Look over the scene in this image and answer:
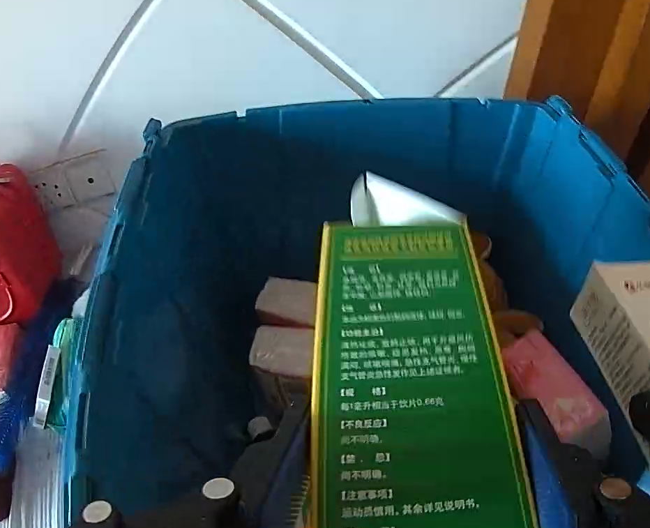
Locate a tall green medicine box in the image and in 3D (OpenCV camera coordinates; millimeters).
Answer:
[413,451], at (20, 46, 96)

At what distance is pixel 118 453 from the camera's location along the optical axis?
0.185m

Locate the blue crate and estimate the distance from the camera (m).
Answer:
[191, 257], 0.372 m

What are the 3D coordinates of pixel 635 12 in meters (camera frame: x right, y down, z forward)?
(0.378, -0.348, 0.380)

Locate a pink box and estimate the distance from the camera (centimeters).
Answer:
[554, 389], 30.3 centimeters

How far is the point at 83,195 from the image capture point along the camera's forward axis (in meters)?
0.619

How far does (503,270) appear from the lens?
479 millimetres

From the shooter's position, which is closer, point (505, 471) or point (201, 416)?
point (505, 471)

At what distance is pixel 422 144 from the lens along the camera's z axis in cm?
40.8

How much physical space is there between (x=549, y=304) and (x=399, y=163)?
21.4 centimetres

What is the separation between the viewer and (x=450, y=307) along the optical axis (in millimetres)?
132

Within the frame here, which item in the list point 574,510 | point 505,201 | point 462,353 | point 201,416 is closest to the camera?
point 574,510

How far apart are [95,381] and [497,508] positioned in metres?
0.190

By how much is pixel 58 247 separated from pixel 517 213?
2.263ft

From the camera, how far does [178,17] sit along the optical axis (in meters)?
0.470

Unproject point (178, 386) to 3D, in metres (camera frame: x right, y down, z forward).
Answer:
(-0.107, 0.084, 0.285)

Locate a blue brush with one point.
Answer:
[19, 402]

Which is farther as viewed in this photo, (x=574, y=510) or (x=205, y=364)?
(x=205, y=364)

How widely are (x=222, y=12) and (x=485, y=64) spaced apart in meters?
0.393

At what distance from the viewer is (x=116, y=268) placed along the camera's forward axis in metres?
0.240

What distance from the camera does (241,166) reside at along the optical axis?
1.325 feet
